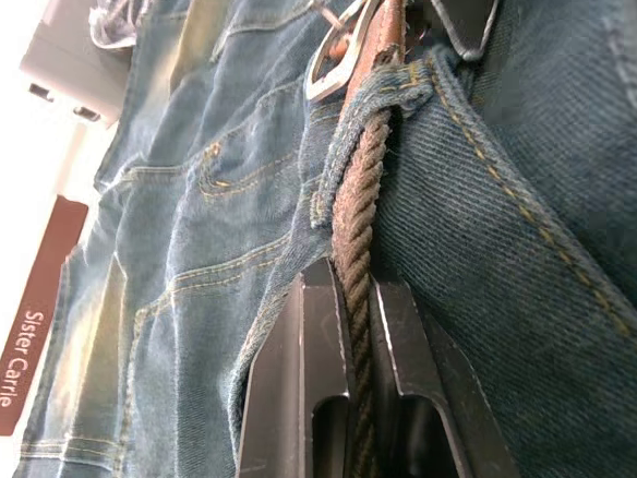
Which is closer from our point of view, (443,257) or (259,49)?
(443,257)

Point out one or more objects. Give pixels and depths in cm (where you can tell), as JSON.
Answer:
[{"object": "silver buckle", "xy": [343, 56]}, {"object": "braided belt", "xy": [359, 231], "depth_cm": 8.7}]

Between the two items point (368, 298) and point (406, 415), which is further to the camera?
point (368, 298)

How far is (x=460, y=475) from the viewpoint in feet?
0.173

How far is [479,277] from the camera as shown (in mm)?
82

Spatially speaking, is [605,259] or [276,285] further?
[276,285]

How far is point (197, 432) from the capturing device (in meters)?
0.155

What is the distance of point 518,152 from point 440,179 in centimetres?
1.8

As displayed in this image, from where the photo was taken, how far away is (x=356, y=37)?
0.379 ft

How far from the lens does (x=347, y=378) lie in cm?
6.1

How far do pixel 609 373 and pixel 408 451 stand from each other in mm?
34

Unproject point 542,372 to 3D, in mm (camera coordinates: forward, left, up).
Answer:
(75, -39, -23)

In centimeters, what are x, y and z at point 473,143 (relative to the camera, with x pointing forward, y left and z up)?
(8.1, -2.9, 1.8)

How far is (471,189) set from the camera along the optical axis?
0.262 ft

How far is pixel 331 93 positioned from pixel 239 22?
0.566 ft

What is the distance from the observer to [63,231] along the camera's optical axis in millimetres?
466

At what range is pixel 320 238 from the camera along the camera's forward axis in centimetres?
11.0
